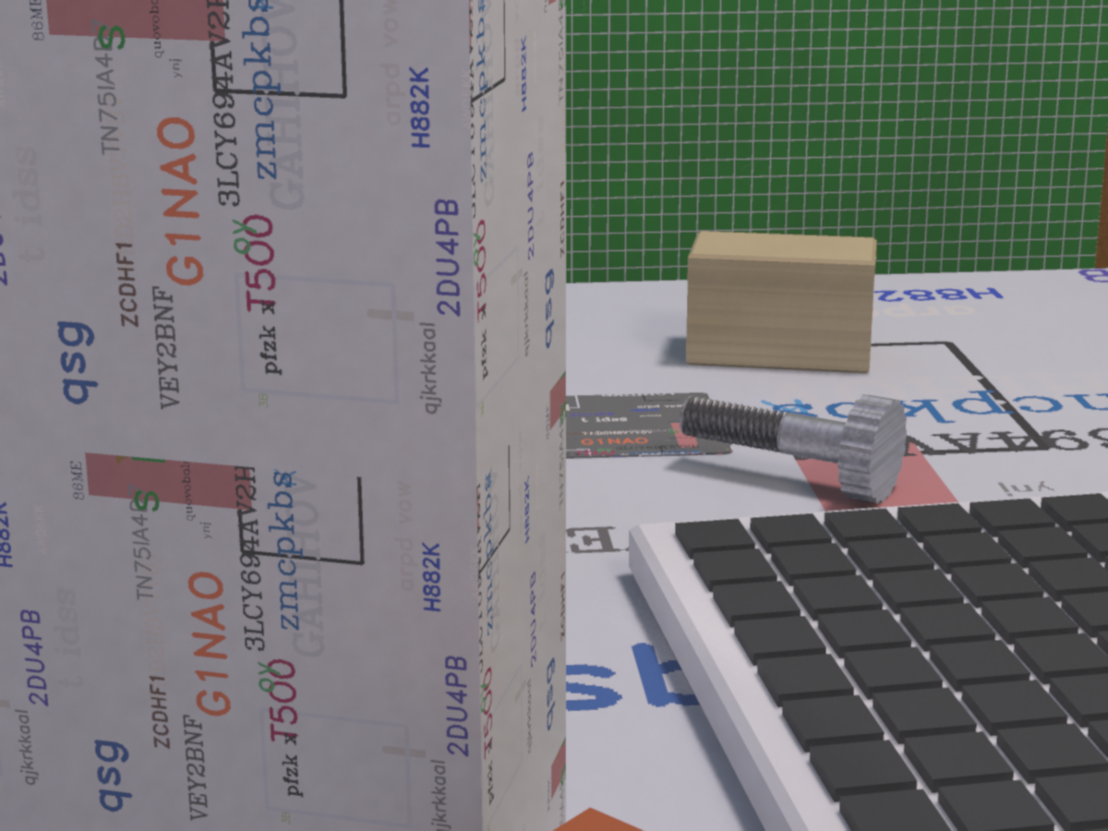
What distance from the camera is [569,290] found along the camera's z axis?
0.749 metres

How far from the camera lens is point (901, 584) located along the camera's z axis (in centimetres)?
45.8

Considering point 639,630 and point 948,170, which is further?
point 948,170

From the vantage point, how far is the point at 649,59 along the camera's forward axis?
0.989m

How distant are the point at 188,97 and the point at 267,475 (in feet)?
0.193

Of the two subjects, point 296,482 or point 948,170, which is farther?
point 948,170

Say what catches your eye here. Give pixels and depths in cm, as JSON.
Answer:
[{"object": "bolt", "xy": [845, 444], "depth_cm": 53.7}]

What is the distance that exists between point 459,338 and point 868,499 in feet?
0.897

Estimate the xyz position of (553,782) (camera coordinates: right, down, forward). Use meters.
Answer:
(0.000, 0.068, 0.369)

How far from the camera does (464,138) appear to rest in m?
0.283

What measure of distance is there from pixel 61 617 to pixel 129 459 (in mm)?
32

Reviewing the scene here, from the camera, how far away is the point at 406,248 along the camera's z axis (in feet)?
0.952

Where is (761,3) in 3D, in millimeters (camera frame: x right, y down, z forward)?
(102, -202, 985)

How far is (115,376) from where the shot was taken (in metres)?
0.308

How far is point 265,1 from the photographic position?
0.928 ft

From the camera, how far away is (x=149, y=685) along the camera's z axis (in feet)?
1.069

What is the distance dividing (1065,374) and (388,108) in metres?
0.418
